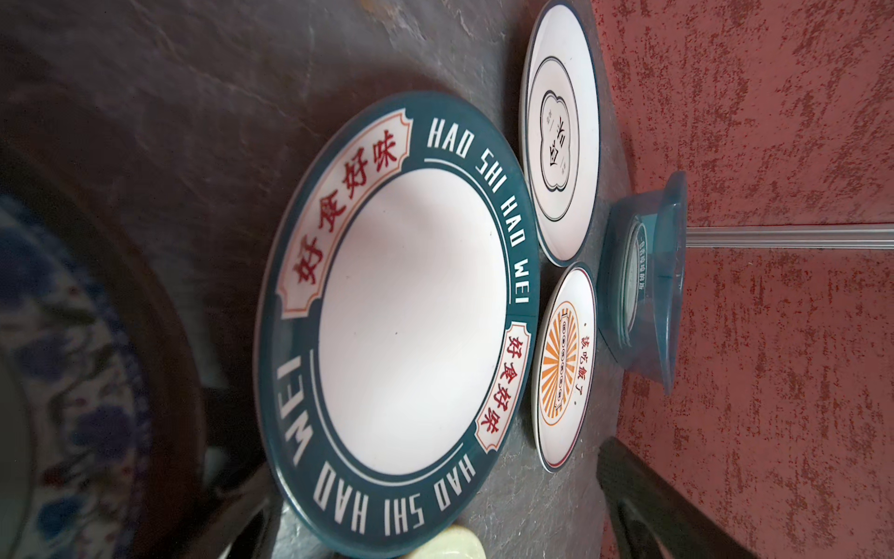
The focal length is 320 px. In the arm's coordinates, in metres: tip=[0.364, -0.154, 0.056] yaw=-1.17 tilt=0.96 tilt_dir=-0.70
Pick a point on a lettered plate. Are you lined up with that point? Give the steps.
Lettered plate: at (396, 334)
Going straight down, the gripper lands at: (358, 417)
Offset right in the picture ≈ 0.019 m
Offset up in the picture ≈ 0.025 m
Picture right, in the arm's axes = (cos(yaw), sin(yaw)) = (cos(-1.17), sin(-1.17)) = (0.390, -0.921)
Picture up, in the arm's axes = (-sin(yaw), cos(yaw)) = (0.921, 0.390)
Move = offset right × picture right + offset up × picture up = 0.019 × (0.390, -0.921) + 0.025 × (0.921, 0.390) = (0.030, -0.008) m
Target = tip + move = (0.364, -0.154) + (0.030, -0.008) = (0.394, -0.162) m
Length of the move = √(0.030² + (-0.008)²) = 0.031 m
Lined up (within 0.02 m)? 0.031 ≥ 0.02, so no
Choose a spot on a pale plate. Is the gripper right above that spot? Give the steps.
Pale plate: at (566, 340)
Going straight down, the gripper lands at: (358, 417)
Offset right in the picture ≈ 0.253 m
Offset up in the picture ≈ -0.028 m (as if seen from straight overhead; perspective puts the point's pixel above the landing spot)
Picture right, in the arm's axes = (cos(yaw), sin(yaw)) = (cos(-1.17), sin(-1.17)) = (0.390, -0.921)
Picture up, in the arm's axes = (-sin(yaw), cos(yaw)) = (0.921, 0.390)
Move = offset right × picture right + offset up × picture up = 0.253 × (0.390, -0.921) + (-0.028) × (0.921, 0.390) = (0.073, -0.244) m
Target = tip + move = (0.364, -0.154) + (0.073, -0.244) = (0.437, -0.398) m
Length of the move = √(0.073² + (-0.244)²) = 0.255 m
Lined up (within 0.02 m)? 0.255 ≥ 0.02, so no
